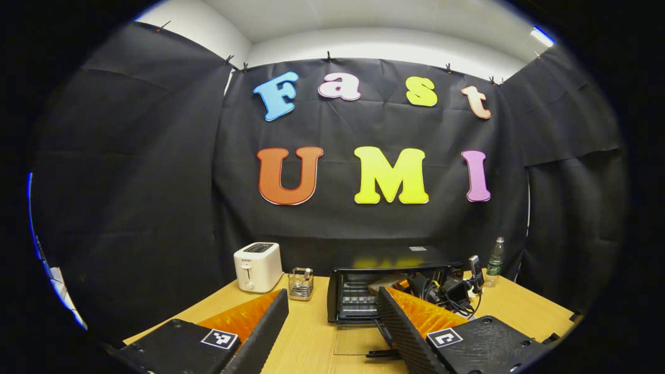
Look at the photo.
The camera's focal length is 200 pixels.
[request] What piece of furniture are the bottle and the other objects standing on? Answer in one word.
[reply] Table
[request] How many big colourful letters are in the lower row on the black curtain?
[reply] Three letters
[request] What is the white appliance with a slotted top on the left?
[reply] A toaster
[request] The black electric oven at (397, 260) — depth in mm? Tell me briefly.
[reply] Maybe 457 mm.
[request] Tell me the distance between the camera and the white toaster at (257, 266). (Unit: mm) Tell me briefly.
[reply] Roughly 538 mm from the viewpoint.
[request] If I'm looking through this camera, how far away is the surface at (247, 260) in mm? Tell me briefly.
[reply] Roughly 535 mm from the viewpoint.
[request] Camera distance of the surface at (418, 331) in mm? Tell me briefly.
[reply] Roughly 69 mm.
